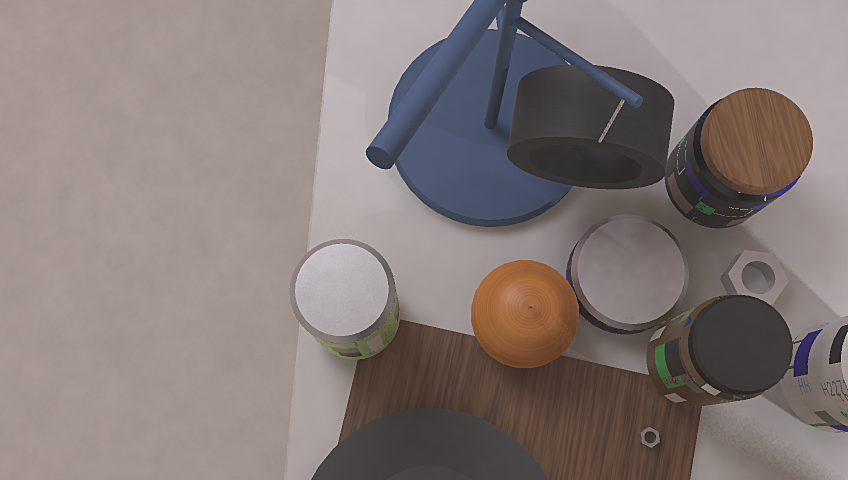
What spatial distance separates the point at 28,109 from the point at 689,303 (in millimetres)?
1095

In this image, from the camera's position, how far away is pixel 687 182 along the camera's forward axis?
68.3cm

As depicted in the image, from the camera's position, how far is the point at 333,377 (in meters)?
0.708

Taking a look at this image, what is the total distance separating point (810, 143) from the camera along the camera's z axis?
635mm

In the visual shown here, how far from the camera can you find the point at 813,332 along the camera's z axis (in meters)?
0.670

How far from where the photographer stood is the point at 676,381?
0.640 meters

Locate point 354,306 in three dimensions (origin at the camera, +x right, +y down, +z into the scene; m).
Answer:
(-0.043, 0.041, 0.593)

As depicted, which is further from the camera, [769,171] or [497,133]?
[497,133]

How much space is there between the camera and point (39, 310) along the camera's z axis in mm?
1373

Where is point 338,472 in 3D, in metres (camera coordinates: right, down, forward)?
(-0.060, 0.164, 0.677)

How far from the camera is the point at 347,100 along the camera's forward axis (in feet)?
2.472

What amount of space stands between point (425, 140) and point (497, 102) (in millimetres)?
78

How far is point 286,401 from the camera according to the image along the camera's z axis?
134.5cm

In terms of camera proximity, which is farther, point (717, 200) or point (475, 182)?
point (475, 182)

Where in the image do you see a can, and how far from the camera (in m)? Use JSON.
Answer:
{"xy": [628, 274], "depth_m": 0.688}

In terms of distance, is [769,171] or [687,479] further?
[687,479]

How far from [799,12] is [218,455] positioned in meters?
0.942

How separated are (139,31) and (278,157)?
0.296 m
